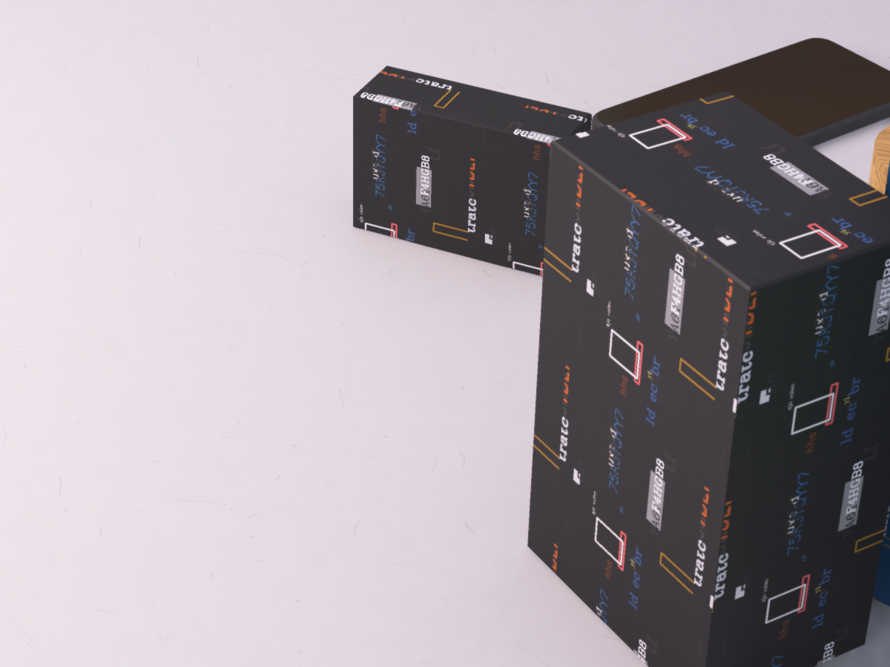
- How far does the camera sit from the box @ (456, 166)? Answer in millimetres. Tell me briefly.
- I'd estimate 885 mm.
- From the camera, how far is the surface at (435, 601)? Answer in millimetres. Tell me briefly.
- The surface at (435, 601) sits about 727 mm away.
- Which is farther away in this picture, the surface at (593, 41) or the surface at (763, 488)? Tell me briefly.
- Farther: the surface at (593, 41)
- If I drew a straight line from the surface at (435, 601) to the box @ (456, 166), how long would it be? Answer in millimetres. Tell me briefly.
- About 222 mm apart.
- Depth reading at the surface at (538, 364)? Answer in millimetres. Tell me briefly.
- Looks like 708 mm.
